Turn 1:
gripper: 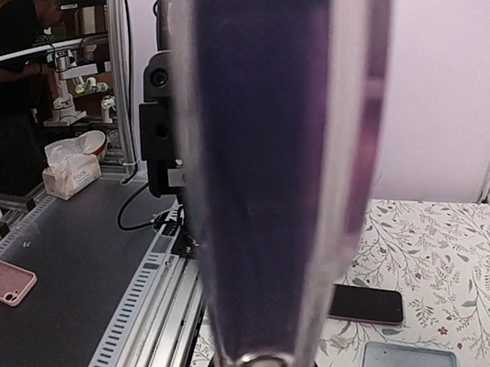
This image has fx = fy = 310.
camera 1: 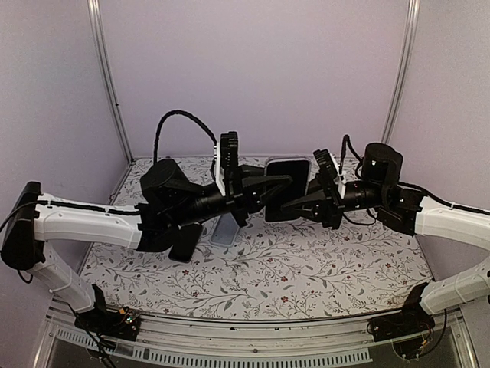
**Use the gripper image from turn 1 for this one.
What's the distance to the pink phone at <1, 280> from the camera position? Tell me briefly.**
Depth: 0.461 m.

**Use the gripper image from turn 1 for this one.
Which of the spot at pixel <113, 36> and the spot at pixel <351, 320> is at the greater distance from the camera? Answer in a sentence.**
The spot at pixel <113, 36> is further.

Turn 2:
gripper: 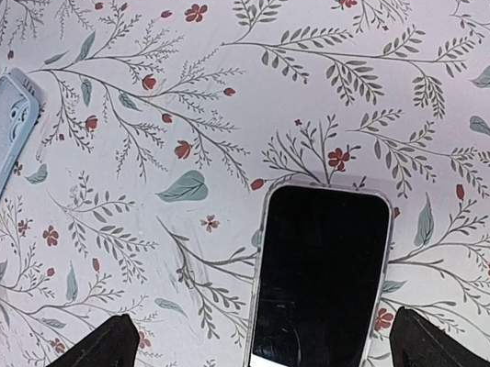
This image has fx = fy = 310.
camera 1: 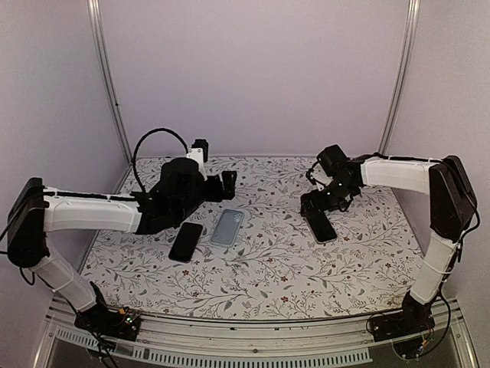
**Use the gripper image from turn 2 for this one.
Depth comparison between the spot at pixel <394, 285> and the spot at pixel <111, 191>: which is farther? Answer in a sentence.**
It would be the spot at pixel <111, 191>.

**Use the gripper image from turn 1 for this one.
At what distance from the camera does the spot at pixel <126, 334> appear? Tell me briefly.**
0.406 m from the camera.

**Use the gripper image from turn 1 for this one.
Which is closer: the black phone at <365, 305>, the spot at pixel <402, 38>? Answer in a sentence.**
I'd say the black phone at <365, 305>.

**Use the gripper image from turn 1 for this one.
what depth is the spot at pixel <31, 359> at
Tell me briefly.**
0.341 m from the camera.

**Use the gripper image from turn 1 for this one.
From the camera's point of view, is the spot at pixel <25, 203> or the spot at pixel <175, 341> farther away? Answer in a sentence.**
It would be the spot at pixel <25, 203>.

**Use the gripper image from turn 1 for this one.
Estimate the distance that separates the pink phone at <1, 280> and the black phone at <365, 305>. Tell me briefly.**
Around 0.660 m.

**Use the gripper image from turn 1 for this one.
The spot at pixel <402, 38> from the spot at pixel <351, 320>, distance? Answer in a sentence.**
My estimate is 0.597 m.

